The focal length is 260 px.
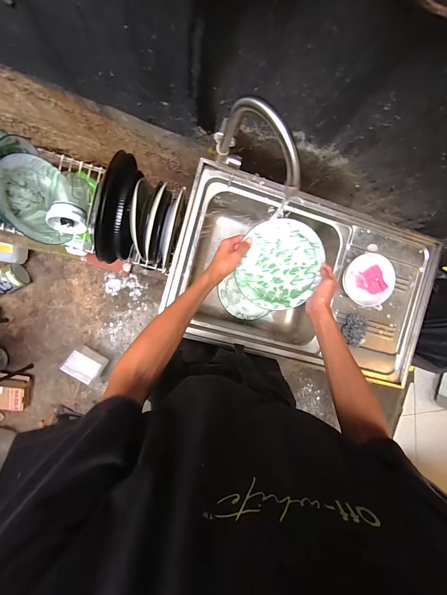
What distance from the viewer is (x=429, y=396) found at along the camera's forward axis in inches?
62.53

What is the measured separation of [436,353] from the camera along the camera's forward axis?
1.101 m

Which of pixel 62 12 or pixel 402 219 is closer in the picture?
pixel 62 12

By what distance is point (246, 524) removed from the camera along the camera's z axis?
20.9cm

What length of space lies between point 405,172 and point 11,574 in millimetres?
834

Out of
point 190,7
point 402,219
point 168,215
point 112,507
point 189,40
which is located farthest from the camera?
point 402,219

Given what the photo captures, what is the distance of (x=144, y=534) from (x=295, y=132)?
700mm

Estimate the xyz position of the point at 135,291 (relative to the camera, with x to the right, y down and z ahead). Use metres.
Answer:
(-0.465, -0.029, 1.376)

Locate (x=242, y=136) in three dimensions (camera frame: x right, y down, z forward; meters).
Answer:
(0.048, -0.394, 0.640)

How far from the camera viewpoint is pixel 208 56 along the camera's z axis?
453 mm

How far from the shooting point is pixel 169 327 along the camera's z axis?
1.401 feet

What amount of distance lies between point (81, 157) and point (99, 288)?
1.975ft

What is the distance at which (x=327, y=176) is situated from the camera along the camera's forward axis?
0.713m

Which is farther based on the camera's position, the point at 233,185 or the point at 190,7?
the point at 233,185

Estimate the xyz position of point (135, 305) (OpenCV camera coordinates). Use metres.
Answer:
(-0.460, 0.044, 1.377)

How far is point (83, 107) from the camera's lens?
0.725 metres

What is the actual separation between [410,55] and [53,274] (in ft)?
4.854

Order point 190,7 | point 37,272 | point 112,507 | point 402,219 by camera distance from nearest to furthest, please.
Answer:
point 112,507 → point 190,7 → point 402,219 → point 37,272

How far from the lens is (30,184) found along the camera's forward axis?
2.162 ft

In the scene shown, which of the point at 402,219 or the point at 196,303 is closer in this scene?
the point at 196,303

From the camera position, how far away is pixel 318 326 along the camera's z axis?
0.561 m

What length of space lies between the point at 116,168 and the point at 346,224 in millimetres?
631

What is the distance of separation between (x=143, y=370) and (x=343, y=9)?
54.7cm
